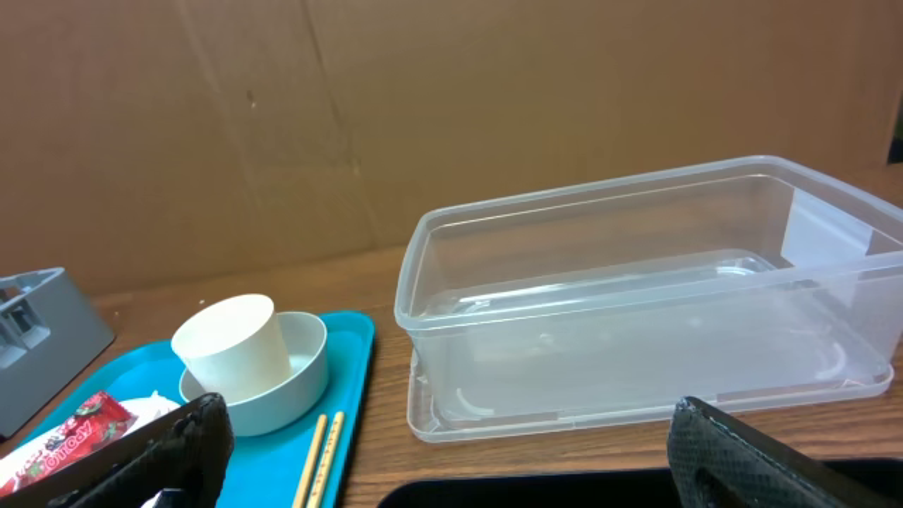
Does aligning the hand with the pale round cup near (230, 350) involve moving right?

No

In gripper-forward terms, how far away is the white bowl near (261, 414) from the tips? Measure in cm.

18.3 centimeters

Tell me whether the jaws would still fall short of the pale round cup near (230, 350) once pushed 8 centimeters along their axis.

Yes

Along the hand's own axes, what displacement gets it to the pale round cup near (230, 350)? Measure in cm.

Left 15.2 centimeters, down 12.3 centimeters and forward 18.7 centimeters

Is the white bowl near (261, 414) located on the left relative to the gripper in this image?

Yes

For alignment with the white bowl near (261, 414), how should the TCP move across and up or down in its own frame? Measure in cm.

Left 13.8 centimeters and down 17.7 centimeters

